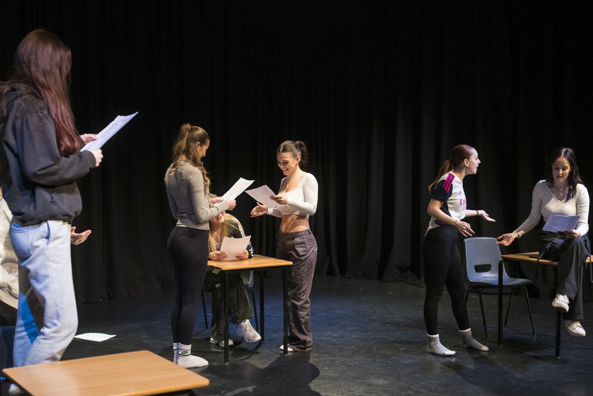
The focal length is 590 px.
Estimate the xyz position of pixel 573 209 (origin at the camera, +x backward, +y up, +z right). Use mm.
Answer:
(-4533, -90, 2143)

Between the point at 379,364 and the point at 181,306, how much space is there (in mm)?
1446

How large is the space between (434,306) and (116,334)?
2688mm

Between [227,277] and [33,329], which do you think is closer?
[33,329]

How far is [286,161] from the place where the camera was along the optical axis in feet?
14.9

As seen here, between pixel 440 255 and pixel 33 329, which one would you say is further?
pixel 440 255

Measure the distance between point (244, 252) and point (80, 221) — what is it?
290 centimetres

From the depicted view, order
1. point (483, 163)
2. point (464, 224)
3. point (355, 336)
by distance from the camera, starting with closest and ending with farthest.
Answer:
1. point (464, 224)
2. point (355, 336)
3. point (483, 163)

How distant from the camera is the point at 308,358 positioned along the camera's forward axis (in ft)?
14.2

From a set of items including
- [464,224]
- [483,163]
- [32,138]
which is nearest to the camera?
[32,138]

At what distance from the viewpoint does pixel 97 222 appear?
6.63 m

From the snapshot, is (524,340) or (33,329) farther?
(524,340)

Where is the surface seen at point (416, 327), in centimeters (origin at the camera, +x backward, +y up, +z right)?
(-531, -117, 108)

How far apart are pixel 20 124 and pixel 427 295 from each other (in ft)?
10.5

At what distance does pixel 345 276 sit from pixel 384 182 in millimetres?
1408

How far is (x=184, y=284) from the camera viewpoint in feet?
12.9

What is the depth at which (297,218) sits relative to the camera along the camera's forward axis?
450cm

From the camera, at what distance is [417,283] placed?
295 inches

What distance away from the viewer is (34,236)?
2.06 m

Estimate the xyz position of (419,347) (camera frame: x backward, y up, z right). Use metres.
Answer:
(-4.62, -1.17, 0.97)

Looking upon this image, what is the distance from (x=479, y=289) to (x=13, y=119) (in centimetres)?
407

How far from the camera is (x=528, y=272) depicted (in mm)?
6762

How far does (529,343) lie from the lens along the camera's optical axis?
4697 mm
